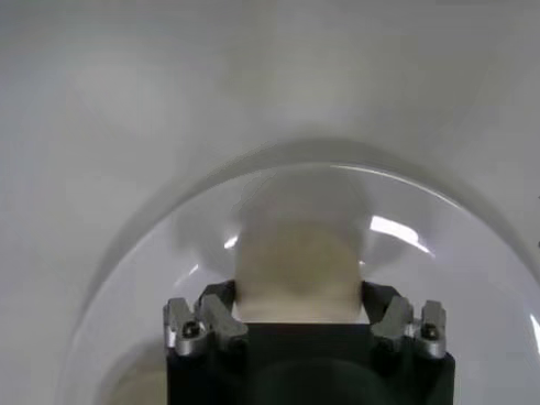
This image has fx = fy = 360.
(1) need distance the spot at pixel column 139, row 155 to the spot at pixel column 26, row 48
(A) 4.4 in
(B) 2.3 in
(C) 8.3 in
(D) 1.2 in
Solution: A
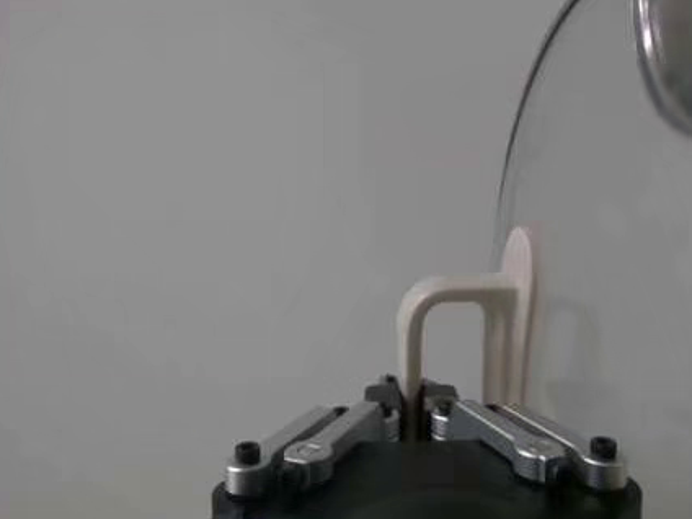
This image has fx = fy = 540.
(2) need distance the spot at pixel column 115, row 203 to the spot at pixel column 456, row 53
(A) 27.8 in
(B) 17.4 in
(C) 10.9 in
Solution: B
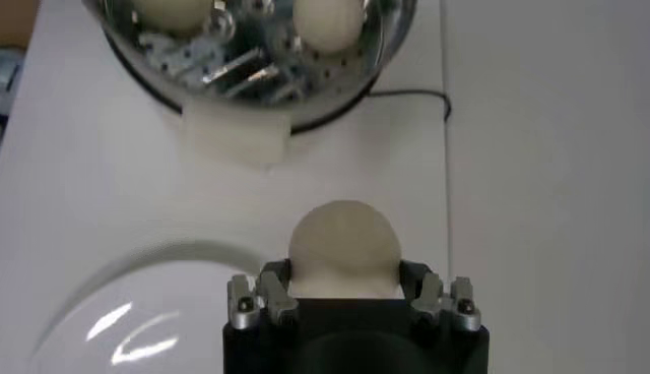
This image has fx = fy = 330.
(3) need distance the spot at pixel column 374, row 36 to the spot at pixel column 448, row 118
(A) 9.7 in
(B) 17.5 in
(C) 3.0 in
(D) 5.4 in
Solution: A
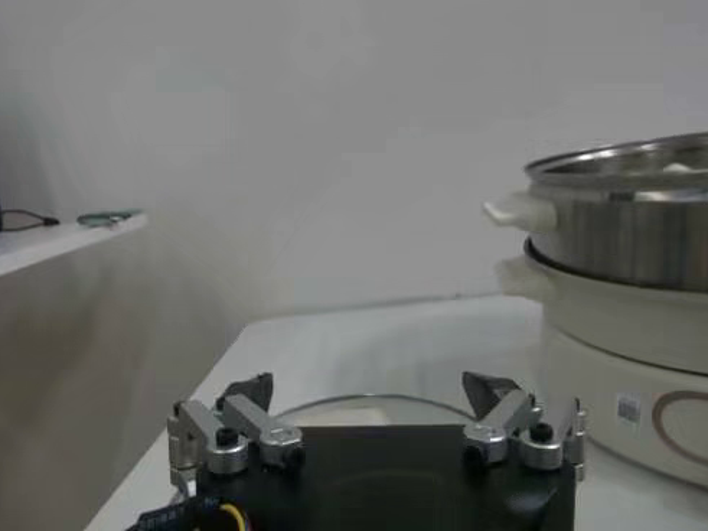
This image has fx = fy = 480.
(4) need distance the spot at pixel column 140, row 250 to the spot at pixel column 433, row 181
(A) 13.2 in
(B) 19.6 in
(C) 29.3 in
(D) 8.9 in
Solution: B
